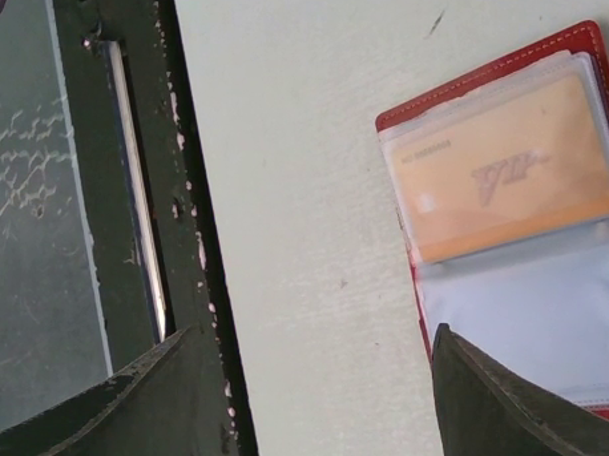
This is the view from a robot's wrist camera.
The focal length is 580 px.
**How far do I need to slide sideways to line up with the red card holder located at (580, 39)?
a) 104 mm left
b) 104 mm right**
b

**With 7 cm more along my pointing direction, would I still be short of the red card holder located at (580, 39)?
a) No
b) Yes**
b

